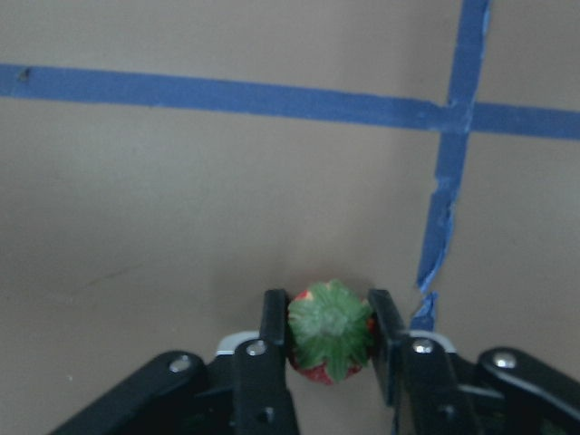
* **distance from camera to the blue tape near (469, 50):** 14 cm
